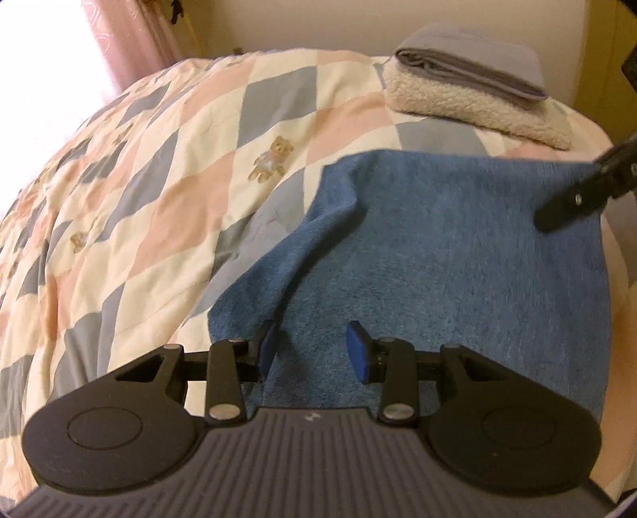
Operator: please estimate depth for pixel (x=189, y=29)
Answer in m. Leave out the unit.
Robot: 1.374
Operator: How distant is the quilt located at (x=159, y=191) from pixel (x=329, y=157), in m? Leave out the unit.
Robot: 0.256
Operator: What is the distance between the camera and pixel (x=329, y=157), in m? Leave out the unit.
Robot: 0.366
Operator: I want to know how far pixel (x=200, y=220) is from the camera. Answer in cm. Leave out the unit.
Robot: 36.3
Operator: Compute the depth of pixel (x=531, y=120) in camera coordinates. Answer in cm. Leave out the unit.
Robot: 30.1
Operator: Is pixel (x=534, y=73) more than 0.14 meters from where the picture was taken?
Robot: Yes
